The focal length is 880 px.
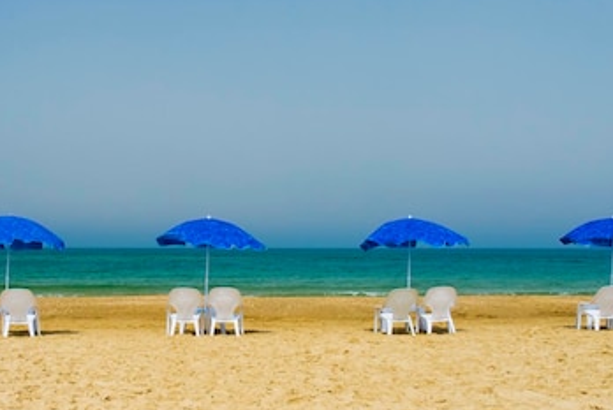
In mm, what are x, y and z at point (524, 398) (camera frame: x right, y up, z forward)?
(1868, -1680, 7745)

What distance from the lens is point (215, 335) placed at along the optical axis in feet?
45.8

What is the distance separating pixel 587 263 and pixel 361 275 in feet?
89.8

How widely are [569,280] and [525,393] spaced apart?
3564cm

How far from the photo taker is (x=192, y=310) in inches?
534

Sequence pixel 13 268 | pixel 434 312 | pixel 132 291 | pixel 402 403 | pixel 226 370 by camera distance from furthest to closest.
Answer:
pixel 13 268 → pixel 132 291 → pixel 434 312 → pixel 226 370 → pixel 402 403

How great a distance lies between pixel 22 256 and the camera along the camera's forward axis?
6526 cm

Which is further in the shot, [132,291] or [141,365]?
[132,291]

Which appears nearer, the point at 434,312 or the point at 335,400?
the point at 335,400

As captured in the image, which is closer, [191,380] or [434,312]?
[191,380]

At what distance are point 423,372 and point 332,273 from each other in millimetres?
40738

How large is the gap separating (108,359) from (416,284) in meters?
32.5

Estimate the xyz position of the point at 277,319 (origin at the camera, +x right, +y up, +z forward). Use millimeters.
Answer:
(-610, -2401, 18304)

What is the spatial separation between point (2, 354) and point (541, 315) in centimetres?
1277

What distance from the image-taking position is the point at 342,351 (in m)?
11.1

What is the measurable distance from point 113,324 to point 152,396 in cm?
928

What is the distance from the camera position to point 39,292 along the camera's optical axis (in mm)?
28664

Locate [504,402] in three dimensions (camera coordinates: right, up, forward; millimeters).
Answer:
(1671, -1680, 7590)

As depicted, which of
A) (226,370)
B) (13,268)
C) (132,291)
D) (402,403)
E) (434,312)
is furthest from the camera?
(13,268)

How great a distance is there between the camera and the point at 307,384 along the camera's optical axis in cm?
838

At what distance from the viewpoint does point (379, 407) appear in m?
7.33

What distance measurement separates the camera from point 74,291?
29736 millimetres

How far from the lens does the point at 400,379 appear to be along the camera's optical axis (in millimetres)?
8754
